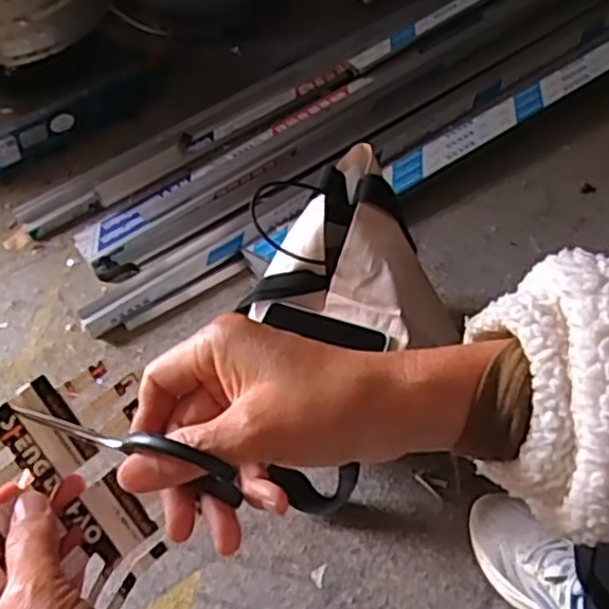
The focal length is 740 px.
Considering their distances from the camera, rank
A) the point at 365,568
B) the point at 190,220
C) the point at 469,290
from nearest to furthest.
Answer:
the point at 365,568
the point at 469,290
the point at 190,220

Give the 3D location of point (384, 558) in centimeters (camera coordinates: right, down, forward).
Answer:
(9.0, 27.9, 84.1)

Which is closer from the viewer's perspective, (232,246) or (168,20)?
(232,246)

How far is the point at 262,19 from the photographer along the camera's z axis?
169.6 cm

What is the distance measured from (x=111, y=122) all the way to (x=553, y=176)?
814 mm

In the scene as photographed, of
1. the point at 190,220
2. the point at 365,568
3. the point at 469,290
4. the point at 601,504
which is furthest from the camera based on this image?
the point at 190,220

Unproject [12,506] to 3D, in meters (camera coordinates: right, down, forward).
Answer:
(-0.132, 0.091, 0.352)

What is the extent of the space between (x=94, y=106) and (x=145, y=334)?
52.5 centimetres

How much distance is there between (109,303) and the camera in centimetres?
108.2

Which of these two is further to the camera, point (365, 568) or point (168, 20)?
point (168, 20)

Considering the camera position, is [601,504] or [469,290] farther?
[469,290]

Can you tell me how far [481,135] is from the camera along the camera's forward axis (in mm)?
1214

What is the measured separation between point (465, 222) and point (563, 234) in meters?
0.154

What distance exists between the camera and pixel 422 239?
1133mm

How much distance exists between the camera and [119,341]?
109.0 cm

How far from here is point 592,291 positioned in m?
0.304

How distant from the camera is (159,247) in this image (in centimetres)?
119.8

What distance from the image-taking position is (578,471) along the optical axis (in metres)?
0.301

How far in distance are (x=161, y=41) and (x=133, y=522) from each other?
4.568 feet

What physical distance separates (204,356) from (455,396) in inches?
4.50

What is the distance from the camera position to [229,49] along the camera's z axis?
1.617 metres

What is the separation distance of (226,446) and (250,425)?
0.55 inches

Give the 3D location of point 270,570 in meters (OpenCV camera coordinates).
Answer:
(-0.036, 0.293, 0.851)
